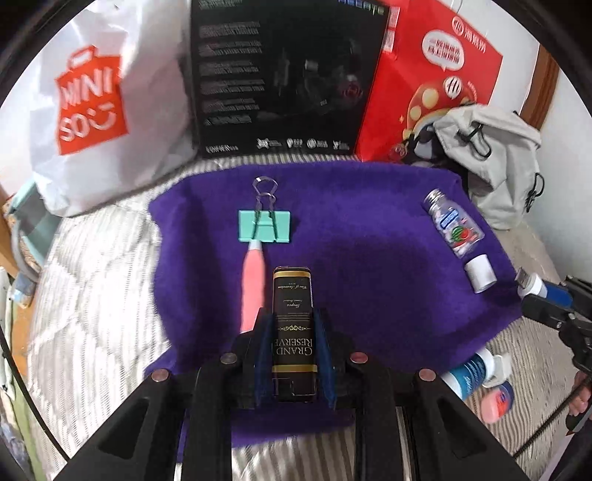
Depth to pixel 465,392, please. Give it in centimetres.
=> 10.1 centimetres.
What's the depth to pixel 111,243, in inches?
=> 7.1 inches.
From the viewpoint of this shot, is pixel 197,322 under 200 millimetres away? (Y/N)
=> Y.
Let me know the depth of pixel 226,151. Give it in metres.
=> 0.257 metres.
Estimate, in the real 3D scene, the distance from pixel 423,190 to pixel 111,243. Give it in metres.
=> 0.365 metres.
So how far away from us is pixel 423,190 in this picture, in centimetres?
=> 24.4 centimetres.
